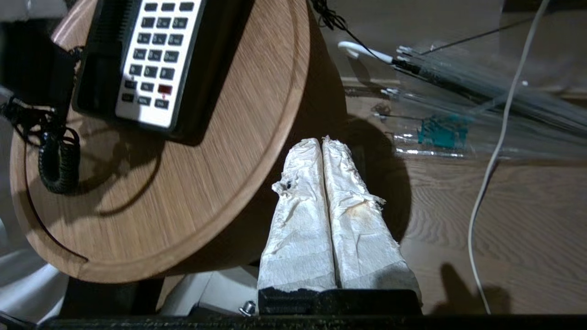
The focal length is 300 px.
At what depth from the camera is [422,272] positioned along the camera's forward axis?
707 mm

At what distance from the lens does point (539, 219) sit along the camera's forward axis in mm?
641

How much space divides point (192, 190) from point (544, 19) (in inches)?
22.79

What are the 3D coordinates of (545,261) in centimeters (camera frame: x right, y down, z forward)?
(53.0, 20.2, 62.2)

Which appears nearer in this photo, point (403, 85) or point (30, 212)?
point (30, 212)

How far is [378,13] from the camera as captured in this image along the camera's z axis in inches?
21.26

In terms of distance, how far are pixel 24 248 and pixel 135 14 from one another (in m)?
0.55

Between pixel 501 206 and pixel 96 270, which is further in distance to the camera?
pixel 501 206

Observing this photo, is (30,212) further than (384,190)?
No

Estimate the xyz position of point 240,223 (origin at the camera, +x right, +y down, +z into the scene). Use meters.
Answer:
(-0.045, 0.047, 0.240)

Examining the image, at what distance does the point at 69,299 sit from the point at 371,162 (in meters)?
0.79

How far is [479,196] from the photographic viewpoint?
0.69m

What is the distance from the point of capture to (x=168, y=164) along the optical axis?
10.95 inches

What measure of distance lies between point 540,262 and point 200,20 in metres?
0.78

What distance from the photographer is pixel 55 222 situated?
0.32 meters

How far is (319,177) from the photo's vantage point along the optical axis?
0.315ft

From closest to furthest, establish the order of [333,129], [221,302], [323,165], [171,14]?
1. [323,165]
2. [171,14]
3. [333,129]
4. [221,302]

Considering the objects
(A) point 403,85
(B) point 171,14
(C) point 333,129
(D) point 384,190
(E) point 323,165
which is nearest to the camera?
(E) point 323,165

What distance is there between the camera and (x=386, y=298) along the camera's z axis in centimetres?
6.5

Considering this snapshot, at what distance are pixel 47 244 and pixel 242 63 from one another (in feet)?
0.92

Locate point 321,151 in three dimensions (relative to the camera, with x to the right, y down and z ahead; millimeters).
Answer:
(10, -6, 111)

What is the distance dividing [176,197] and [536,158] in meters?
0.75

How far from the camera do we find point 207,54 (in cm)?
25.8
